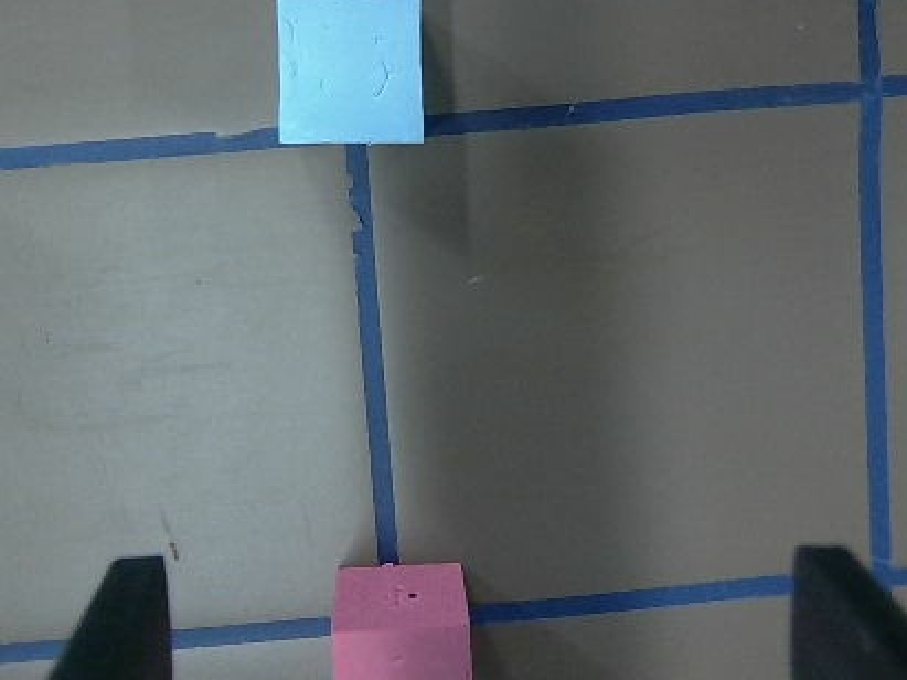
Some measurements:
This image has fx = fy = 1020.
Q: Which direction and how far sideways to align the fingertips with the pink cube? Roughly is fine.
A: left by 1 centimetre
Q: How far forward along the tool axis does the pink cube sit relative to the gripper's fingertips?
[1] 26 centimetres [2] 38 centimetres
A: [1]
